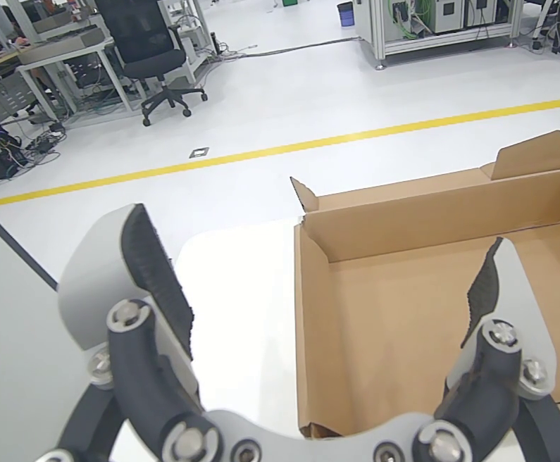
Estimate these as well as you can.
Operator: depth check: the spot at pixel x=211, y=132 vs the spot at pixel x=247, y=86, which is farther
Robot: the spot at pixel x=247, y=86
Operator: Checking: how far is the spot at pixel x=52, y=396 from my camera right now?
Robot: 0.52m
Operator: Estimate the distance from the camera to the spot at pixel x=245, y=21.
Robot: 5.22m
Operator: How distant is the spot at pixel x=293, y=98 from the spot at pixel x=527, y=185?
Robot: 2.67m
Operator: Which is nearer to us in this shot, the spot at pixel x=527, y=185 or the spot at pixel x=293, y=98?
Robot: the spot at pixel x=527, y=185
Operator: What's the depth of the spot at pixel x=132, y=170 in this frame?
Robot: 2.45m
